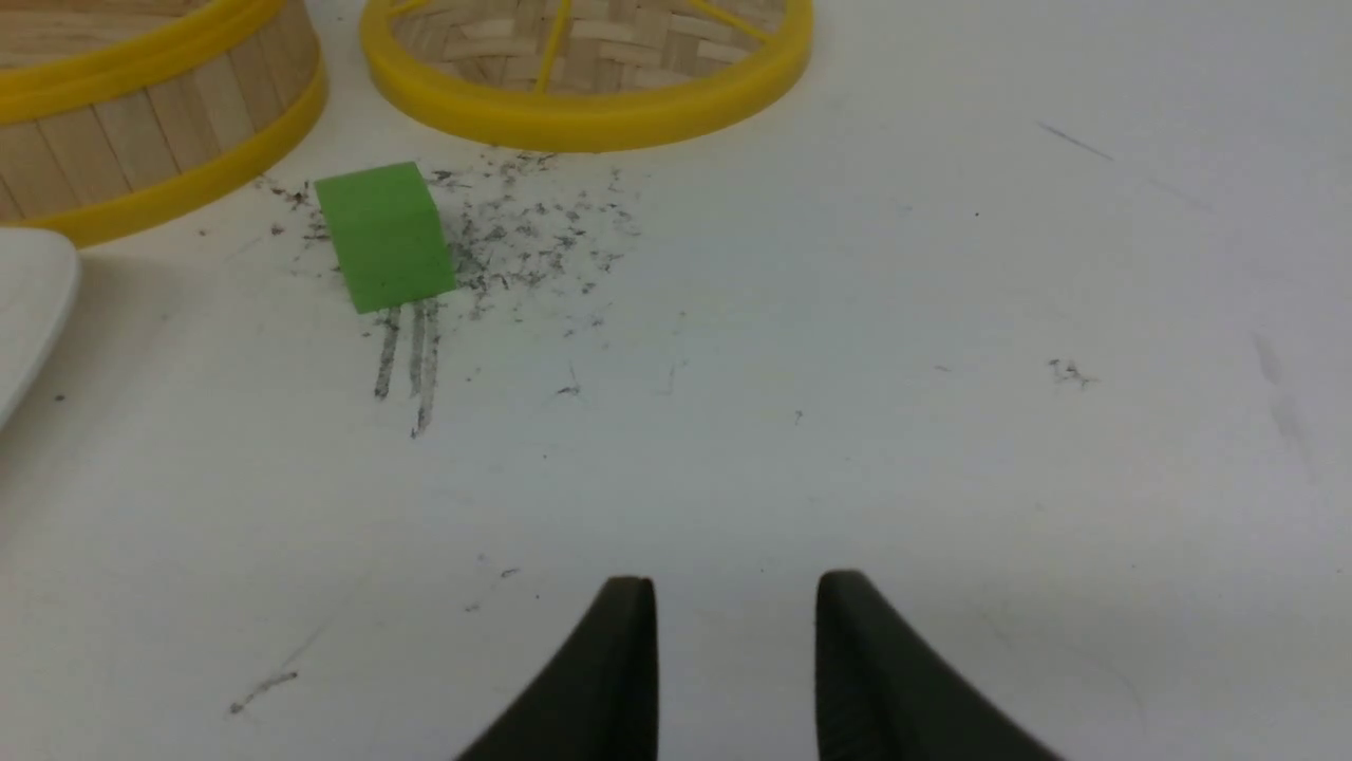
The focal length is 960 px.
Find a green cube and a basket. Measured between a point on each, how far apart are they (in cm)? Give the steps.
Green cube: pixel (377, 204), depth ≈ 32.1 cm
Basket: pixel (162, 91), depth ≈ 34.8 cm
Offset in the image plane ≈ 9.9 cm
Depth offset = 34.8 − 32.1 = 2.7 cm
Straight-line distance = √(offset in the image plane² + depth offset²) = √(9.9² + 2.7²) = 10.3 cm
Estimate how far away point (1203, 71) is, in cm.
45.9
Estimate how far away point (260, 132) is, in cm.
39.2
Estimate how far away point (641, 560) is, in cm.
25.9
